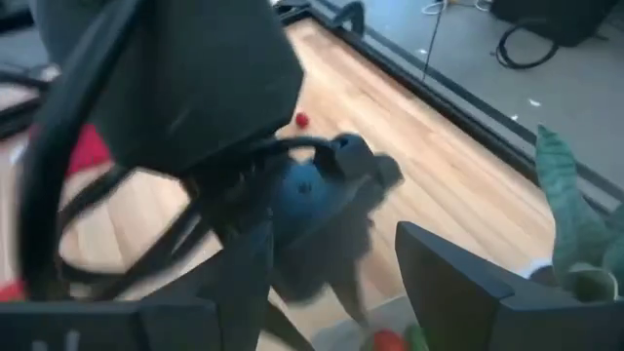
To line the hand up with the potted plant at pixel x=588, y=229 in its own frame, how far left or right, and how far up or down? Aligning the claw with the potted plant at pixel x=588, y=229 in the gripper frame takes 19.1 cm right and 5.9 cm down.
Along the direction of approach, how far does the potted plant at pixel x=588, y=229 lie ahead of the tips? The fingertips would come level with the potted plant at pixel x=588, y=229 after a forward move of 10.3 cm.
